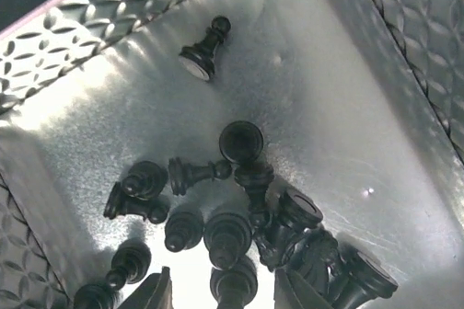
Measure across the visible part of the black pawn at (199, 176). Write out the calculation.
Real span: about 2.3 cm
Edge pixels: (169, 176), (229, 176)
Apparent span = 229 - 169 = 60 px
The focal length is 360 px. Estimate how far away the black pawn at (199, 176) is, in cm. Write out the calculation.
Distance = focal length * real span / apparent span = 360 * 2.3 / 60 = 13.8 cm
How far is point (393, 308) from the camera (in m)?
0.143
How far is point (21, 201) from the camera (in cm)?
15.6
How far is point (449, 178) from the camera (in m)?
0.138
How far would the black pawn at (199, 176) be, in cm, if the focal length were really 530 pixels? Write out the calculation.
Distance = focal length * real span / apparent span = 530 * 2.3 / 60 = 20.3 cm
